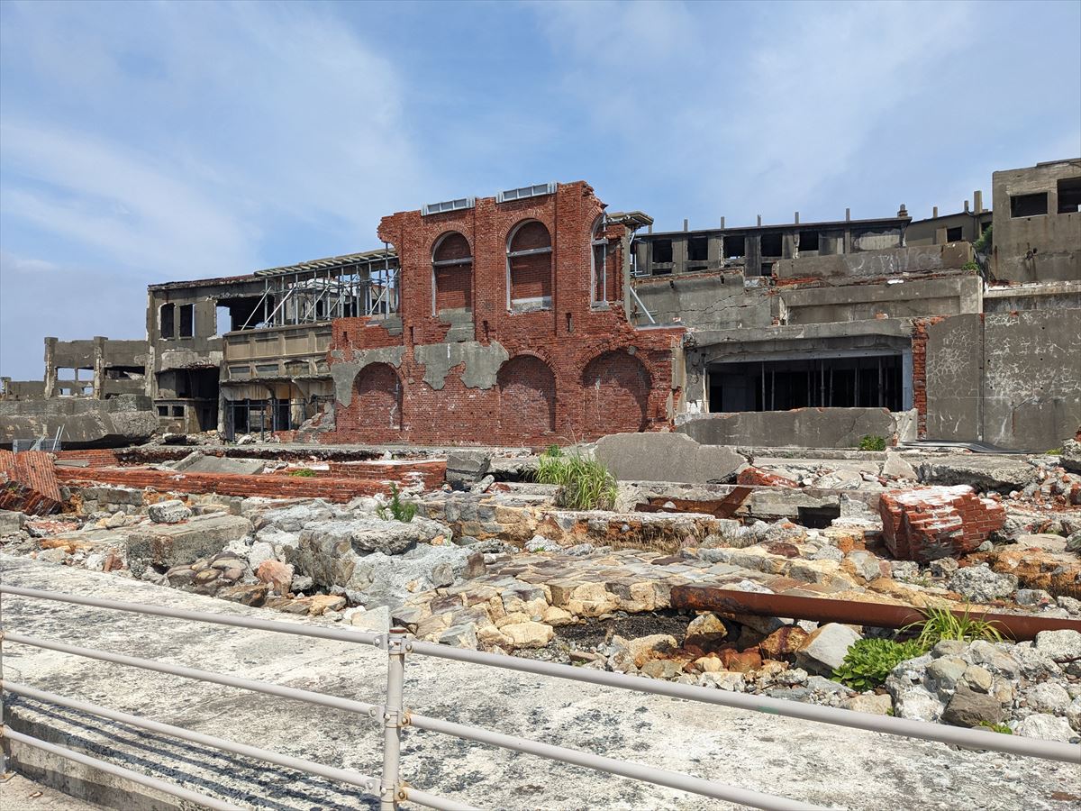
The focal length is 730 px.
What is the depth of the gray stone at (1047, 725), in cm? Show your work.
Edge pixels: (1013, 728), (1080, 736)
Real size ≈ 30.4 cm
Size in the image = √((1080 − 1013)² + (736 − 728)²) = 67 px
Distance = focal length × real size ÷ size in the image = 730 × 30.4 ÷ 67 = 331.2 cm
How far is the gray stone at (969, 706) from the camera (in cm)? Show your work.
Edge pixels: (942, 714), (1004, 714)
Real size ≈ 27.6 cm
Size in the image = 1004 − 942 = 62 px
Distance = focal length × real size ÷ size in the image = 730 × 27.6 ÷ 62 = 325.0 cm
